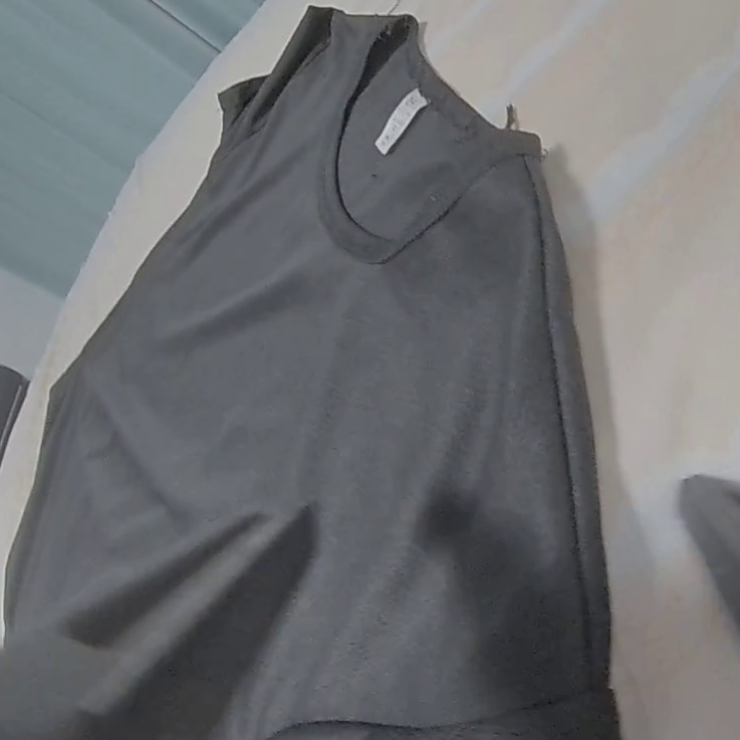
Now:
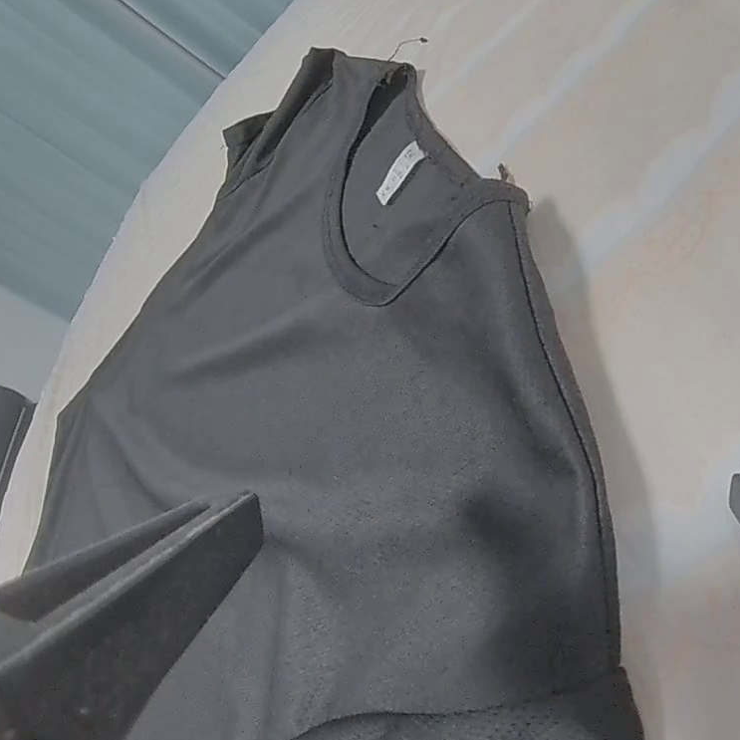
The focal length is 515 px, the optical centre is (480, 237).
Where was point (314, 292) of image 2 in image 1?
[307, 247]
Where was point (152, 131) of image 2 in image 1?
[149, 107]
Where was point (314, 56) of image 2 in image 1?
[312, 15]
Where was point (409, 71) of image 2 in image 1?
[411, 22]
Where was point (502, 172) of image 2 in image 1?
[510, 115]
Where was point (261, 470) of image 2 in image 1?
[247, 439]
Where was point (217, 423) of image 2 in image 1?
[207, 387]
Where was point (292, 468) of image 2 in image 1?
[282, 430]
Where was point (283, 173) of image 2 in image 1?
[279, 132]
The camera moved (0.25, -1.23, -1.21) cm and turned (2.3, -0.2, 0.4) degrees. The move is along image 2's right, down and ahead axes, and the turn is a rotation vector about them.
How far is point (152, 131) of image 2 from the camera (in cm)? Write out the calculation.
Same point in image 1: (149, 107)
Lens distortion: too large to triangulate
Depth ≈ 167.1 cm
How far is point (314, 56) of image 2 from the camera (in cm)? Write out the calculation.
Same point in image 1: (312, 15)
Lens distortion: too large to triangulate
Depth ≈ 39.8 cm
